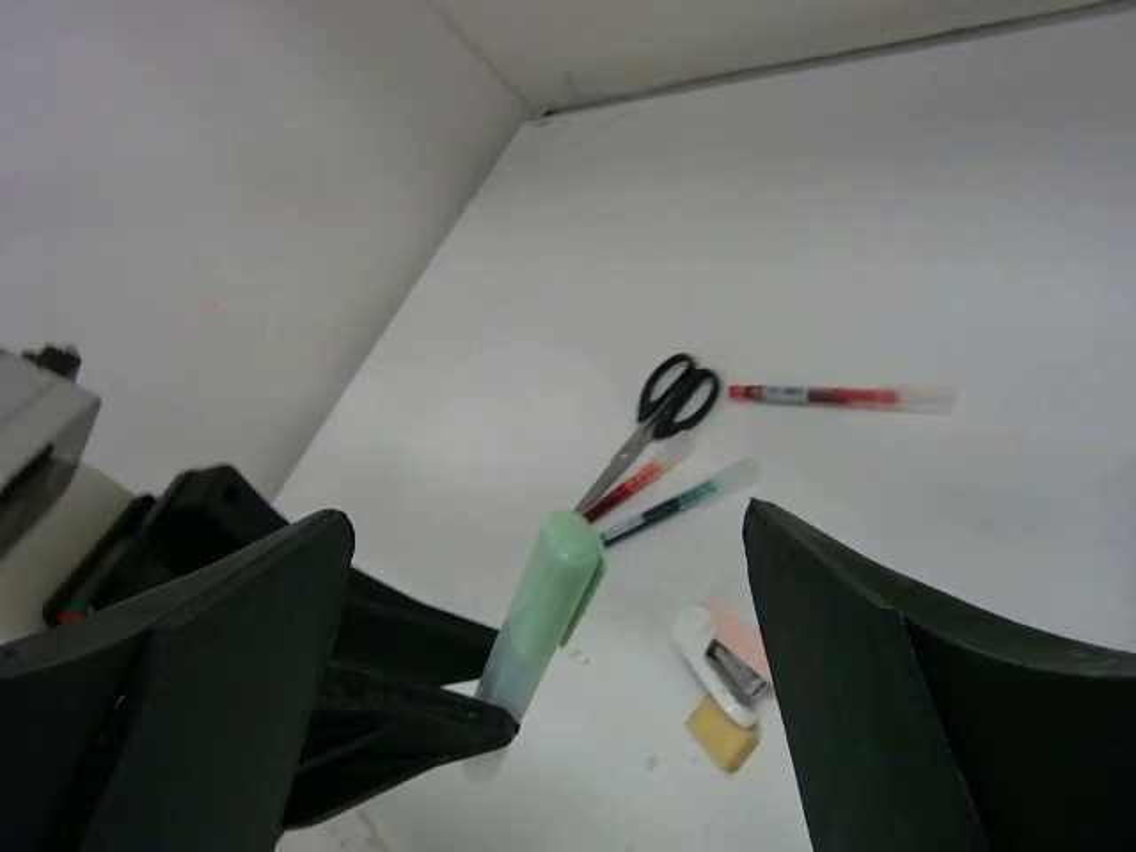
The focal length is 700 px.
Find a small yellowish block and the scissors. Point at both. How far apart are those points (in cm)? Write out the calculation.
Small yellowish block: at (723, 741), depth ≈ 35.4 cm
Scissors: at (661, 407), depth ≈ 50.4 cm
Difference across the image ≈ 17.5 cm
Depth difference = 50.4 - 35.4 = 15.0 cm
Total distance = √(difference across the image² + depth difference²) = √(17.5² + 15.0²) = 23.0 cm
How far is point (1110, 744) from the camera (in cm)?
5.1
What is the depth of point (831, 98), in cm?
56.3
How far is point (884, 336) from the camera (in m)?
0.423
